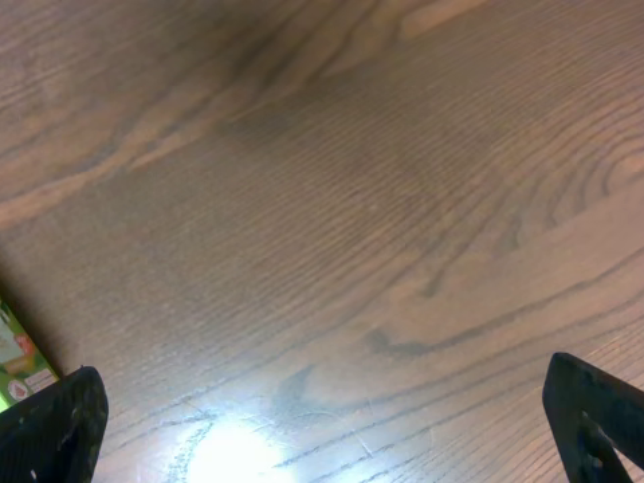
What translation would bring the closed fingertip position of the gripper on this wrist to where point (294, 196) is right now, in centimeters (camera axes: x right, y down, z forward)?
(-1.8, -6.7, 21.8)

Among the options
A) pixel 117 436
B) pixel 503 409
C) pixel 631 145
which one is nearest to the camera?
pixel 117 436

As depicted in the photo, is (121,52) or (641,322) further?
(641,322)

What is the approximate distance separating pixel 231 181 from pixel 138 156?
0.07 metres

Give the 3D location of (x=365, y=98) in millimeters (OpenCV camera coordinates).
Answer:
(32, -106, 323)

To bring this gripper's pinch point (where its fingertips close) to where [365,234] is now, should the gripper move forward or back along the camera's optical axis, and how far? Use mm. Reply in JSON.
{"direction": "forward", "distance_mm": 222}

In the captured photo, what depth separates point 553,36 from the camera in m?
0.34

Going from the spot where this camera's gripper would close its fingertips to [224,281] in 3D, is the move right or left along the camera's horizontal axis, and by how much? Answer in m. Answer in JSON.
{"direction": "left", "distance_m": 0.066}

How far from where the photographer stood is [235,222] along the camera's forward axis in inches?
12.09

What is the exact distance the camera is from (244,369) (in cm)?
30.3

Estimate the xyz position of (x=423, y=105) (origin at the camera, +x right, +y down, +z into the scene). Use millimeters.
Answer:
(76, -102, 327)

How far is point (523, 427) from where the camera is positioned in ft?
1.06

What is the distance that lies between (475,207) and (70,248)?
0.29 meters

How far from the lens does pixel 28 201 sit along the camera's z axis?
29.2cm

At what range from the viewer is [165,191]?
30.3 centimetres

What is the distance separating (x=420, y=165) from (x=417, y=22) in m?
0.11

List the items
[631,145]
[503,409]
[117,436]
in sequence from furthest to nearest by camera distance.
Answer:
[631,145] → [503,409] → [117,436]

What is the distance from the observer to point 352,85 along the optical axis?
12.69 inches

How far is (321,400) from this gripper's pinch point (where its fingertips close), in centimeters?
22.6

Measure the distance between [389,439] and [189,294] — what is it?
0.17m

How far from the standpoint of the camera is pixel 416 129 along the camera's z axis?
0.33 meters

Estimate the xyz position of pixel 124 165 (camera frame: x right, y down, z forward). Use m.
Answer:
(-0.138, -0.053, 0.300)

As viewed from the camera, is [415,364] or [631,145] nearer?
[415,364]

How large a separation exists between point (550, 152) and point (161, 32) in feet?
1.00

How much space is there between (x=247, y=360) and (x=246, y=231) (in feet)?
0.30

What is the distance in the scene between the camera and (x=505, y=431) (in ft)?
1.05
